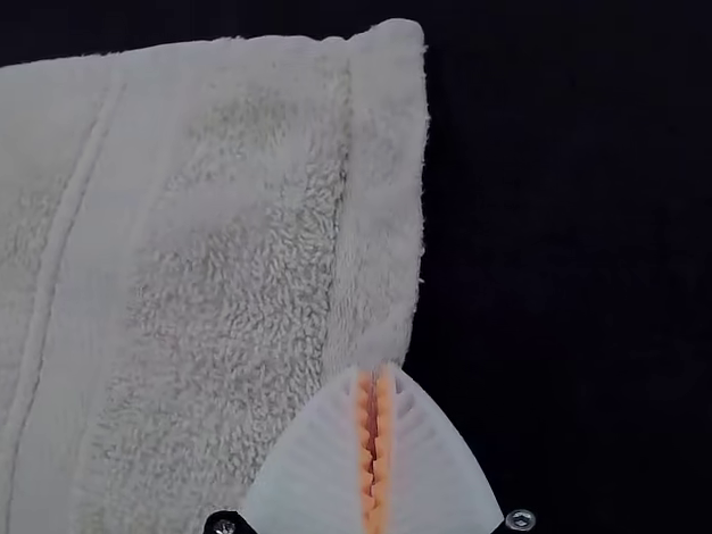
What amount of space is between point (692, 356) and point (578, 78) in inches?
3.35

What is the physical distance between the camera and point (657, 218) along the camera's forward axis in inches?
5.57

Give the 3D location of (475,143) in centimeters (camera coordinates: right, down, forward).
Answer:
(3.1, -3.2, 15.6)

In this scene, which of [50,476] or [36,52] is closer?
[50,476]

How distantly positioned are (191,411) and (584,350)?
88 millimetres

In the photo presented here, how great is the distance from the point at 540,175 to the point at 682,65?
2.80 inches

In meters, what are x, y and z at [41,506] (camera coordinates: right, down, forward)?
(-0.078, 0.058, 0.125)

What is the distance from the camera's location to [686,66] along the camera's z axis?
16.2 cm

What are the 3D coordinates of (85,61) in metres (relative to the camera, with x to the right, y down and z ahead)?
(-0.095, -0.073, 0.189)

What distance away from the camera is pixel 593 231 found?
14.2cm

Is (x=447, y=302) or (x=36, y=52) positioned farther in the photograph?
(x=36, y=52)

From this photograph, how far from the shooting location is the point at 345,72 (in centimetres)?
16.6

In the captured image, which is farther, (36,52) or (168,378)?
(36,52)

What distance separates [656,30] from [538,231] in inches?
3.67

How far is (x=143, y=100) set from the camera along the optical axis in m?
0.175

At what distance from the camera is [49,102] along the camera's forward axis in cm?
18.1

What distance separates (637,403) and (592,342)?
18 mm

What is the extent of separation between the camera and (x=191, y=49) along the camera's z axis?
18.2 cm

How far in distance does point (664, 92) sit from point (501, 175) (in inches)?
2.49

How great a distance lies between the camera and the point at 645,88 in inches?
6.27

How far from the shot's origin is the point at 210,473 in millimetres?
127
